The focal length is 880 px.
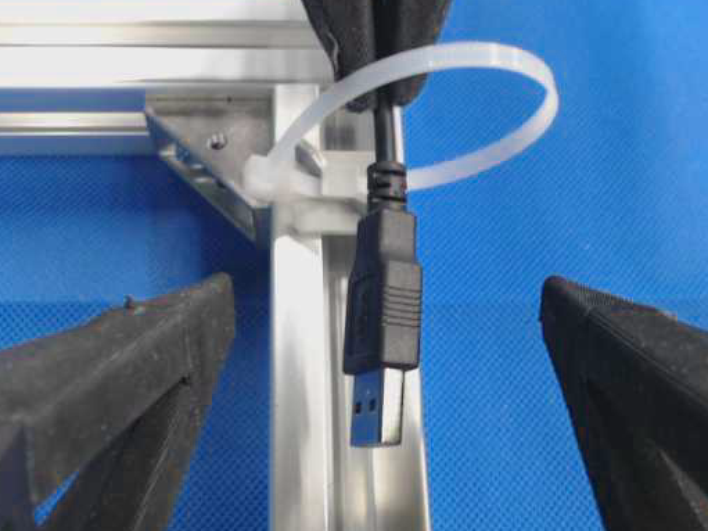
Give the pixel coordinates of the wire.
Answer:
[383,329]

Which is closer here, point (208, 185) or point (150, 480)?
point (150, 480)

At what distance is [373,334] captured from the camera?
5.70 inches

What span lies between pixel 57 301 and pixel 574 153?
0.136 m

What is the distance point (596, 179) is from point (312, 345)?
9.8 cm

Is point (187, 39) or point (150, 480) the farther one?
point (187, 39)

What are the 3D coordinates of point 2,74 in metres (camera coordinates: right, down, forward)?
(-0.080, -0.044, 0.202)

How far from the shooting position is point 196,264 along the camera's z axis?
0.212 metres

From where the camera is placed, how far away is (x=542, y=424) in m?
0.199

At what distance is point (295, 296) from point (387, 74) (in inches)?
2.10

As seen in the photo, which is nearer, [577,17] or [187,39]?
[187,39]

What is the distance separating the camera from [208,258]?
0.212 m

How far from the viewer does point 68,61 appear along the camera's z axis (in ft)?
0.673

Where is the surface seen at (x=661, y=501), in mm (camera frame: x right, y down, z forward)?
(41, 31, 116)

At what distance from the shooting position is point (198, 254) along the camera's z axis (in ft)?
0.698

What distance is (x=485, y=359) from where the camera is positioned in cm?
20.6

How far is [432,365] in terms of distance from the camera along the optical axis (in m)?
0.204

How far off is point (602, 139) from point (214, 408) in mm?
125
